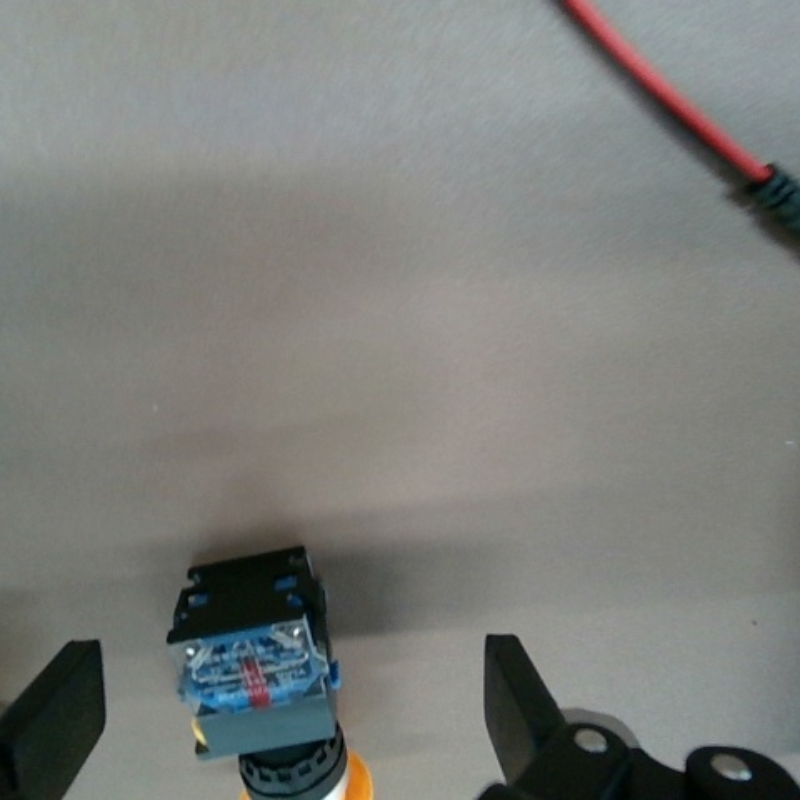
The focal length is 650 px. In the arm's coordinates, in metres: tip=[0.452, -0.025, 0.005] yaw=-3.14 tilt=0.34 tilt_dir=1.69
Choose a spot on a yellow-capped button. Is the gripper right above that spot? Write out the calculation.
Yellow-capped button: pixel (254, 660)
Spot straight below the gripper: (298, 651)
Offset right in the picture ≈ -0.010 m
Offset up in the picture ≈ 0.008 m
Picture right, in the arm's axes = (cos(yaw), sin(yaw)) = (cos(-3.14), sin(-3.14)) = (-1.000, -0.002)
Picture up, in the arm's axes = (-sin(yaw), cos(yaw)) = (0.002, -1.000)
Move = offset right × picture right + offset up × picture up = -0.010 × (-1.000, -0.002) + 0.008 × (0.002, -1.000) = (0.010, -0.008) m
New position = tip + move = (0.452, -0.025) + (0.010, -0.008) = (0.462, -0.033) m
Length of the move = √(0.010² + (-0.008)²) = 0.013 m
Lined up (within 0.02 m)? 0.013 < 0.02, so yes
